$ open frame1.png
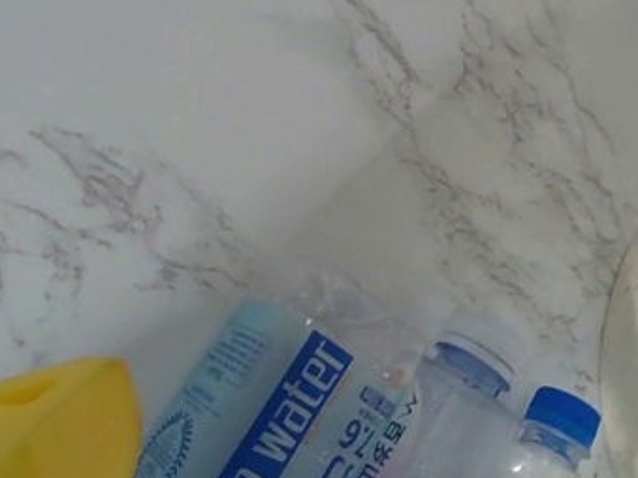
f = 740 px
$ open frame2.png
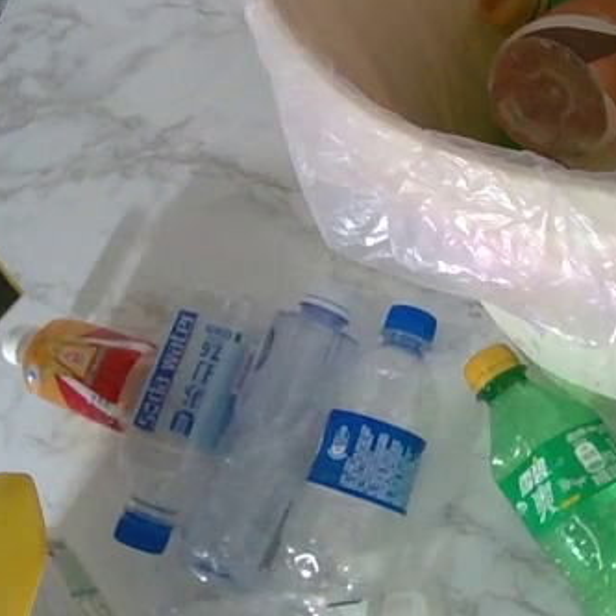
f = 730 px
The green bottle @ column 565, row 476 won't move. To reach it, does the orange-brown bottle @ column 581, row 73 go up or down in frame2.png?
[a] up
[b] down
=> [b] down
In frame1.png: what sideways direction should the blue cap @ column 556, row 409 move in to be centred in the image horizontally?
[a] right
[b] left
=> [b] left
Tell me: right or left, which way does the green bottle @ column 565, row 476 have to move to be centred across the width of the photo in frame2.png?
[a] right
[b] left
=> [b] left
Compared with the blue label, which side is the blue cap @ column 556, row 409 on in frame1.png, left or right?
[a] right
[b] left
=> [a] right
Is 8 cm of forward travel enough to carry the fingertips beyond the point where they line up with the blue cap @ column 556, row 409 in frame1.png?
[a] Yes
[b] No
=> [b] No
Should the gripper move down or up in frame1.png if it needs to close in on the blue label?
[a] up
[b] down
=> [b] down
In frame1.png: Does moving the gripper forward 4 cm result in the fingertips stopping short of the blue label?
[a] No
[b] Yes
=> [b] Yes
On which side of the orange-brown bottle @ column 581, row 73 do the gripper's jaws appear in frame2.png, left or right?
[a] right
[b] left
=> [b] left
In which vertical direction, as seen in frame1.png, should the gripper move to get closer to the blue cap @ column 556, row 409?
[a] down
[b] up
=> [a] down
